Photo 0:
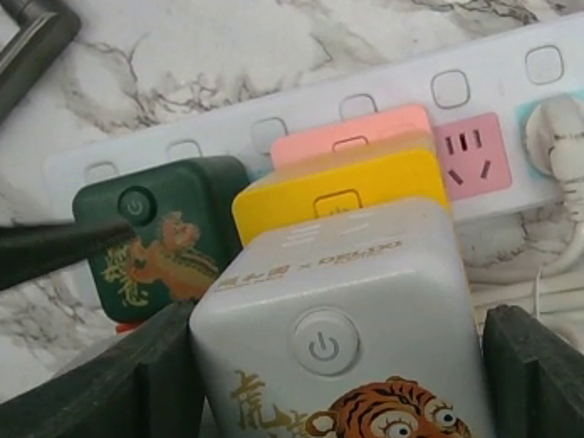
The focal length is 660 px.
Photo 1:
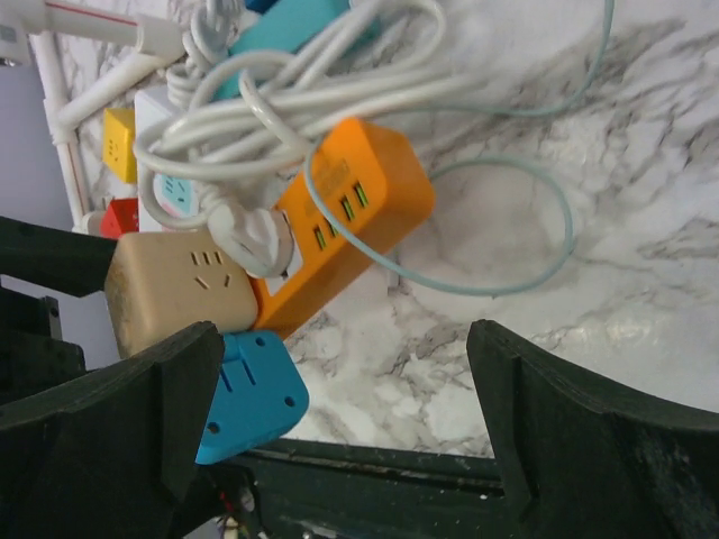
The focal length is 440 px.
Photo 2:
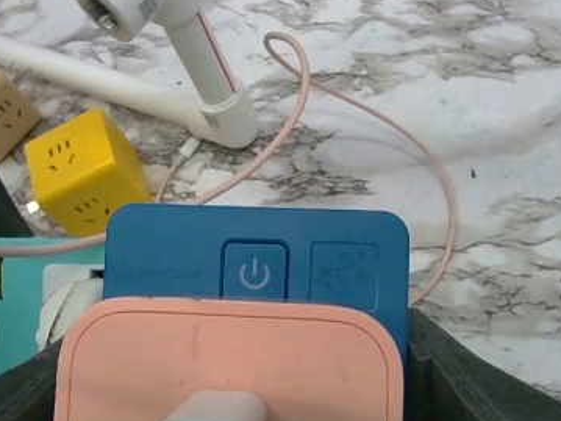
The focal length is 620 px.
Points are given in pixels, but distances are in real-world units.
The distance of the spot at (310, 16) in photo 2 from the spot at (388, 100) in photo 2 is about 0.114m.
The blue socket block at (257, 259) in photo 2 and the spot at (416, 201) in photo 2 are 0.280m apart.
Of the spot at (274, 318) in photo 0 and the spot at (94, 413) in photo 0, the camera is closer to the spot at (94, 413) in photo 0.
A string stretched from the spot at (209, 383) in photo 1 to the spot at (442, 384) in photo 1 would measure 0.205m.
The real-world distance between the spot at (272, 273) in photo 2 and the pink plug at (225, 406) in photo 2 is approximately 0.035m.
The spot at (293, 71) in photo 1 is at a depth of 0.219m.
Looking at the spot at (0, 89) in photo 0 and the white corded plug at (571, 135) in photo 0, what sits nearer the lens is the white corded plug at (571, 135) in photo 0.
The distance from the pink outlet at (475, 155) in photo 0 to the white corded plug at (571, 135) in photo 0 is 0.046m.
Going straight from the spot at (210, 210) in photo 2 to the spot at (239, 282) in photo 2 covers 0.015m.
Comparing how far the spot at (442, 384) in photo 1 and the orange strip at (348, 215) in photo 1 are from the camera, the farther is the spot at (442, 384) in photo 1.
